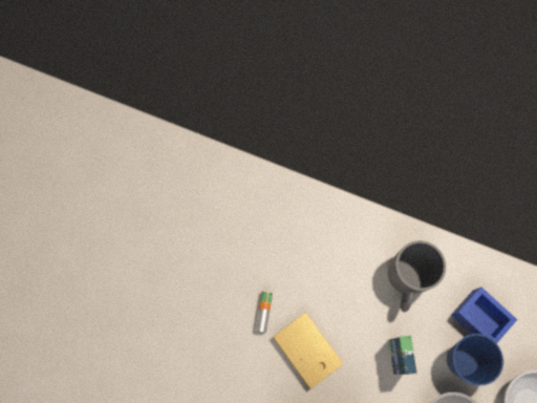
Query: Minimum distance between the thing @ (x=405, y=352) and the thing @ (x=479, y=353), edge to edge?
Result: ~0.06m.
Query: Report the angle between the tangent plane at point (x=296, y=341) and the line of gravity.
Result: ~90 degrees.
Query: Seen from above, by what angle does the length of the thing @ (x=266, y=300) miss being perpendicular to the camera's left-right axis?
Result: ~7 degrees.
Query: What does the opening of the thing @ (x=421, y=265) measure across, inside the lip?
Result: ~0.08m.
